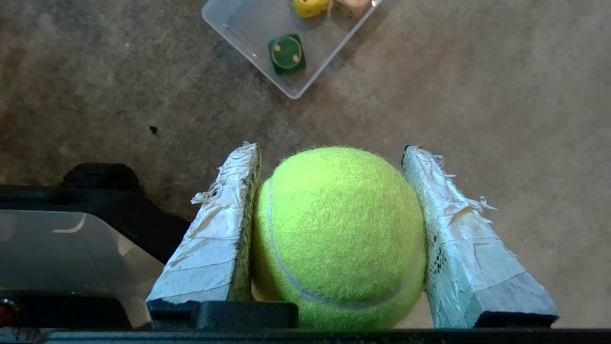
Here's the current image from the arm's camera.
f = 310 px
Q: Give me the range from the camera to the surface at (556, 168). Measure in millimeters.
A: Roughly 566 mm.
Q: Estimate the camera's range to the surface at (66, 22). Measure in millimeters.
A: Depth: 497 mm.
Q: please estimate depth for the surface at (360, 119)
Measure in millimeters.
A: Roughly 534 mm.
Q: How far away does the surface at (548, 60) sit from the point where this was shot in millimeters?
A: Roughly 514 mm from the viewpoint.
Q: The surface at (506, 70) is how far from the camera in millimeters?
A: I'd say 517 mm.
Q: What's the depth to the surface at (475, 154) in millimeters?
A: It's about 552 mm away.
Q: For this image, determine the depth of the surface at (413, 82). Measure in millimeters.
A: Maybe 520 mm.
